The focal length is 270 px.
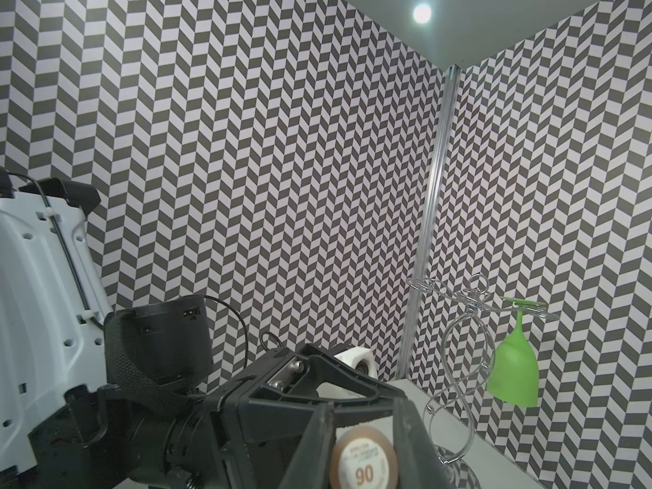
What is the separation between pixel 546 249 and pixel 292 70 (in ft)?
2.112

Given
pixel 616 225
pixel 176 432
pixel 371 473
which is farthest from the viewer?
pixel 616 225

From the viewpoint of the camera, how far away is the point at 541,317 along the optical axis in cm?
52.2

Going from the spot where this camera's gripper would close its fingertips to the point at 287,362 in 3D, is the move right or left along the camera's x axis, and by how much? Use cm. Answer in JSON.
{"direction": "left", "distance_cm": 3.3}

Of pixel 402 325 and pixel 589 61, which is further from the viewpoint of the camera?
pixel 402 325

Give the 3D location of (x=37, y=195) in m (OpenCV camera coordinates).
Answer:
(-0.242, -0.037, 0.255)

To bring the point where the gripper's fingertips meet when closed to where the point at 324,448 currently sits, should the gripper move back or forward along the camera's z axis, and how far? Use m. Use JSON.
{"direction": "back", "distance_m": 0.025}

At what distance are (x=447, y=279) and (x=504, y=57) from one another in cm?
54.6

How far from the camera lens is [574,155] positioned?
509 mm

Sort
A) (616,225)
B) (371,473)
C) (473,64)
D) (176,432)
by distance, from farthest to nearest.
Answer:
(473,64) → (616,225) → (176,432) → (371,473)

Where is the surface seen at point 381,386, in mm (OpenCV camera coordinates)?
(31, 72, 143)

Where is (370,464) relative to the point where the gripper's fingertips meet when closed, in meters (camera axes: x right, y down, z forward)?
(0.002, -0.004, -0.028)

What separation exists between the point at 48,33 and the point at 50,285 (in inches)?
17.54

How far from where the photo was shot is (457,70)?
0.768 metres

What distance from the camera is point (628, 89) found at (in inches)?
17.83

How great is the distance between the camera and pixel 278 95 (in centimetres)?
60.5

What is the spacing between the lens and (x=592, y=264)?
46.1 cm

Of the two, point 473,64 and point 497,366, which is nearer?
point 497,366

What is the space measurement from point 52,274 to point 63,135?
366mm

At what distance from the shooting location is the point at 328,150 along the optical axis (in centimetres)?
67.1

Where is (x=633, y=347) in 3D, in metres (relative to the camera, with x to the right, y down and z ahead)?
(0.509, 0.159, 0.400)

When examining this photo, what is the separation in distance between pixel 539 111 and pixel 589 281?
1.178ft

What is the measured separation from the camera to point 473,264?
676 millimetres

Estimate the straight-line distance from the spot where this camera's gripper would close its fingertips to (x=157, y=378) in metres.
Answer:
0.154

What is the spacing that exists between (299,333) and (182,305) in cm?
51.1

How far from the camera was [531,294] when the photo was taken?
1.784ft

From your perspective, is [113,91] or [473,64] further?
[473,64]
